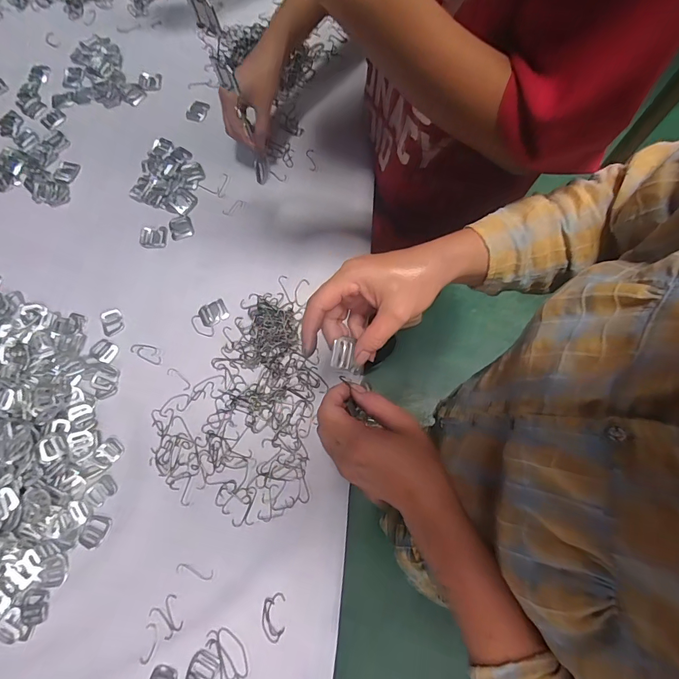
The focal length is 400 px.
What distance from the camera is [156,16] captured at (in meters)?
0.676

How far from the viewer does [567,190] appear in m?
0.340

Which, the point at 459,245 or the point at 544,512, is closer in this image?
the point at 544,512

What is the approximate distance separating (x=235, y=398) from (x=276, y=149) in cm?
36.9

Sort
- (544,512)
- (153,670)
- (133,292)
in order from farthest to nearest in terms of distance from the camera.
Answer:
(133,292) > (153,670) > (544,512)

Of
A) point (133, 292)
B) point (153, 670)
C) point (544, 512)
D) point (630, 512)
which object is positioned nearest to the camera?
point (630, 512)

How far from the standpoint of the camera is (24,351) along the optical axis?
0.494 metres

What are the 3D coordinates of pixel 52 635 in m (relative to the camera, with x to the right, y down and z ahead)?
(-0.297, 0.306, 0.414)

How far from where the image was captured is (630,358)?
0.752 ft

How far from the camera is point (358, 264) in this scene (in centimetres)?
31.1

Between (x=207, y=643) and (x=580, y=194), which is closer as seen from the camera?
(x=580, y=194)

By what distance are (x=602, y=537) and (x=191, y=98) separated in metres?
0.732

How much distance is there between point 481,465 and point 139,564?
1.227 feet

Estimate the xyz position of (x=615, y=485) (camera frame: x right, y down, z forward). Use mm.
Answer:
(149, 79, 217)

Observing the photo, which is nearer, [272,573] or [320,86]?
[272,573]

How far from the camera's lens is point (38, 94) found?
2.062 feet

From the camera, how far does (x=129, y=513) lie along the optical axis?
1.474 feet

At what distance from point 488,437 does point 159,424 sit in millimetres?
367

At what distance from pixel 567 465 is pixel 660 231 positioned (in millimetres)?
157

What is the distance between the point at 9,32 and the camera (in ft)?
2.207

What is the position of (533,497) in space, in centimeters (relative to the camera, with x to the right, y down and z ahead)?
(12.2, 10.0, 25.3)

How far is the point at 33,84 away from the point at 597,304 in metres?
0.843

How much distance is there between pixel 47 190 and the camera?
0.570m
